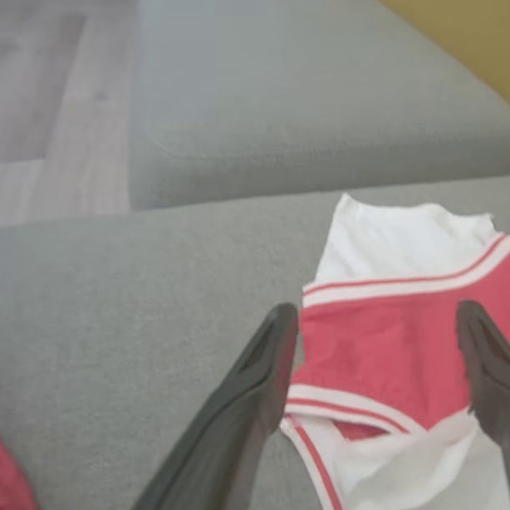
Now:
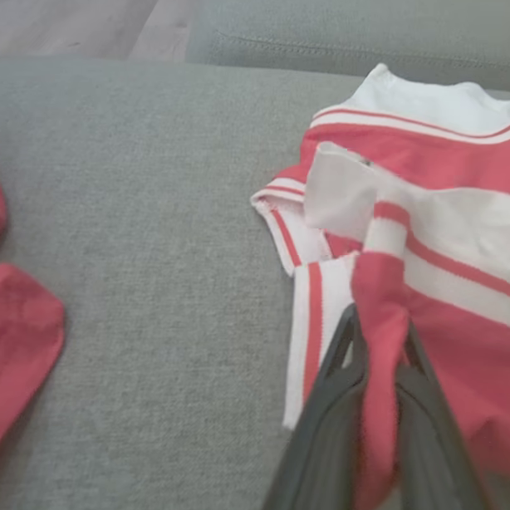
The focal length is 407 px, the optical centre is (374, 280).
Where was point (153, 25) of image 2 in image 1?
[70, 101]
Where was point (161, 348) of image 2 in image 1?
out of view
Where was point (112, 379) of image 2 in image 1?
out of view
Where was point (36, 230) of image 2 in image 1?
[70, 509]
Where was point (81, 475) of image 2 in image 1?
out of view
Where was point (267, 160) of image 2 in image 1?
hidden
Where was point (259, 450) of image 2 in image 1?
out of view
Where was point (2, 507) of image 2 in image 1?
out of view
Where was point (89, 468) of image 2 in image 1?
out of view
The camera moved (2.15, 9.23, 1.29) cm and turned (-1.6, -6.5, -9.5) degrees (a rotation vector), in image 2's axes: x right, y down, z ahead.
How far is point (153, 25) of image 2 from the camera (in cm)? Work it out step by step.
Same point in image 1: (70, 101)
Lens distortion: too large to triangulate
Estimated depth ≈ 119.3 cm
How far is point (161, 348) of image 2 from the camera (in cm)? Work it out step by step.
Same point in image 1: out of view, so can't triangulate
Estimated depth ≈ 14.4 cm
